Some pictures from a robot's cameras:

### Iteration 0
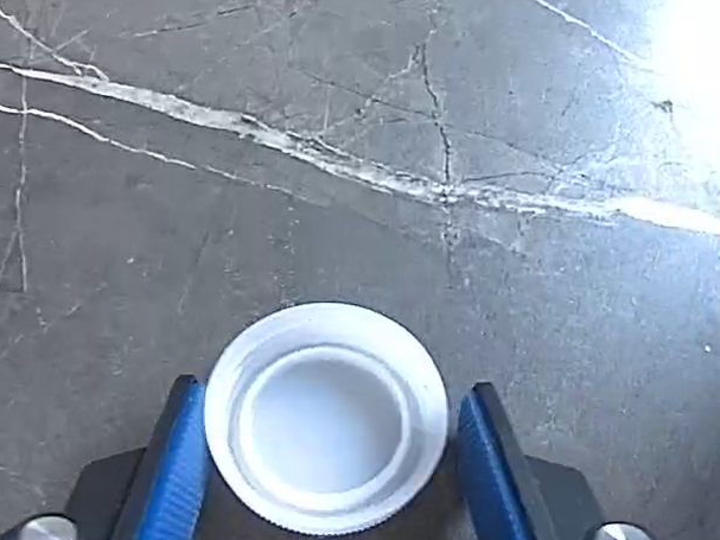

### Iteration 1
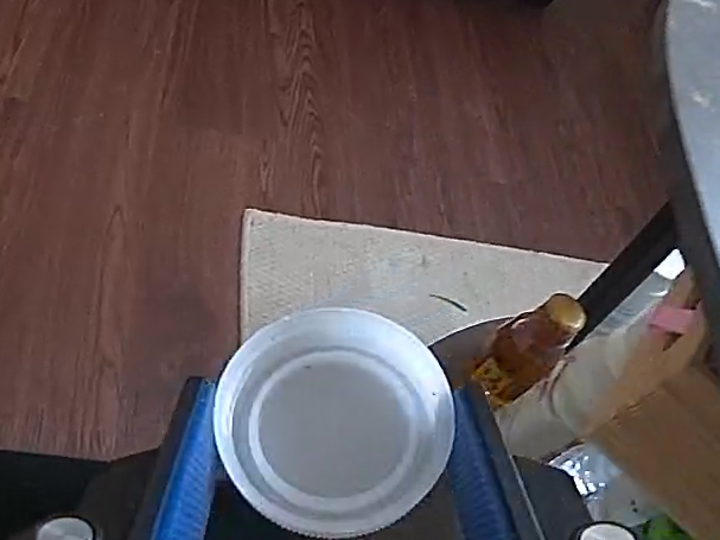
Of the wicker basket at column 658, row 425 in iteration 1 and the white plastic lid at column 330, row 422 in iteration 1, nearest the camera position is the white plastic lid.
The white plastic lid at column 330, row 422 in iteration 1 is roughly 4.0 cm across.
